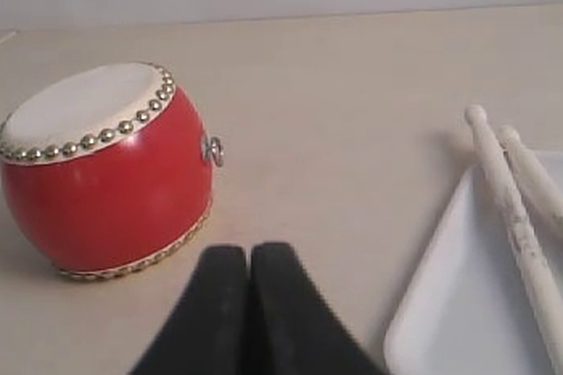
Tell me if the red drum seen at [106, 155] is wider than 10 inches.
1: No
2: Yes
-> 1
